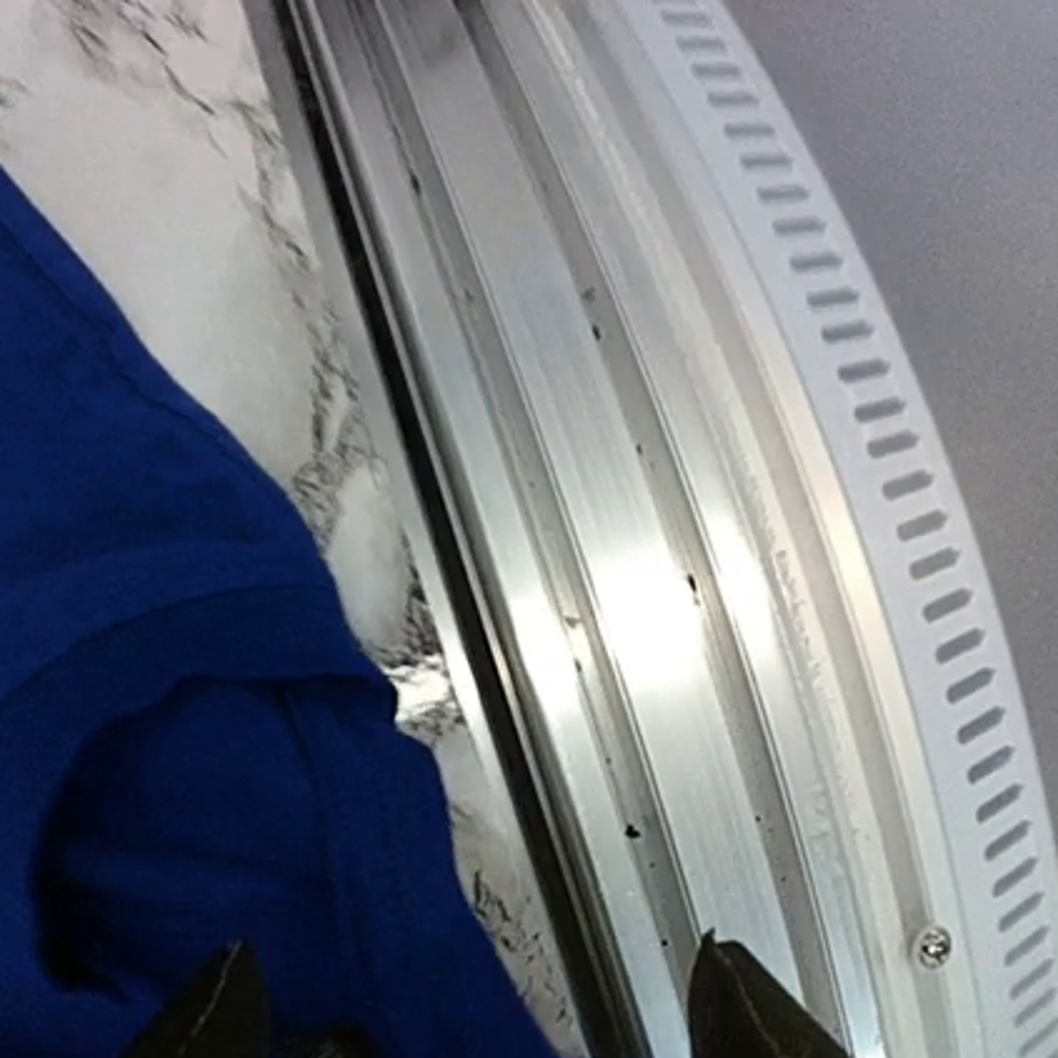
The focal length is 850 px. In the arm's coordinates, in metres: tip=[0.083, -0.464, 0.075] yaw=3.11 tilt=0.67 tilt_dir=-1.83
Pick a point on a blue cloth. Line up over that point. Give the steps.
Blue cloth: pixel (23, 716)
Spot straight below the gripper: (428, 907)
Offset right in the picture ≈ -0.074 m
Offset up in the picture ≈ 0.034 m
Picture right, in the arm's axes = (cos(yaw), sin(yaw)) = (cos(3.11), sin(3.11)) = (-1.000, 0.032)
Picture up, in the arm's axes = (-sin(yaw), cos(yaw)) = (-0.032, -1.000)
Move = offset right × picture right + offset up × picture up = -0.074 × (-1.000, 0.032) + 0.034 × (-0.032, -1.000) = (0.073, -0.036) m
Goal = tip + move = (0.083, -0.464) + (0.073, -0.036) = (0.156, -0.500) m
Distance to move = √(0.073² + (-0.036)²) = 0.081 m
Lined up before moving (within 0.02 m)? 0.081 ≥ 0.02, so no
